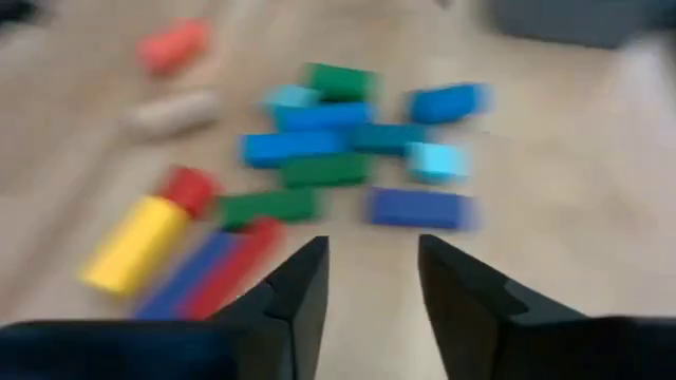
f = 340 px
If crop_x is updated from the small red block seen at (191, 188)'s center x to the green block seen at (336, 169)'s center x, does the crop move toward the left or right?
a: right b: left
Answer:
a
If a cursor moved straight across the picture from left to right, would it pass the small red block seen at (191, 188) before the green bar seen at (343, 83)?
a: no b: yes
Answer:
b
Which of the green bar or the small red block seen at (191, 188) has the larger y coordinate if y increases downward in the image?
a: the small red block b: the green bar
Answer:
a
